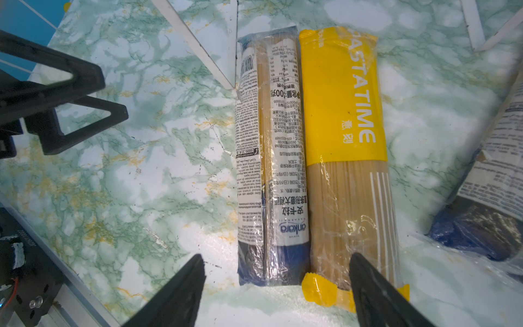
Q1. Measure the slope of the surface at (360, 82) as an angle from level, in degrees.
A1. 14 degrees.

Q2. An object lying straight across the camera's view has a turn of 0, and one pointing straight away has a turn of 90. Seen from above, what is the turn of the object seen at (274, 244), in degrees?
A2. 89 degrees.

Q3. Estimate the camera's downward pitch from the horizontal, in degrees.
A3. 70 degrees.

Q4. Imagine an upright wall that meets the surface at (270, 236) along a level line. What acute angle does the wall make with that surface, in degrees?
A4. 87 degrees.

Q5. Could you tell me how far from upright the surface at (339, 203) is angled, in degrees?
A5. 79 degrees.

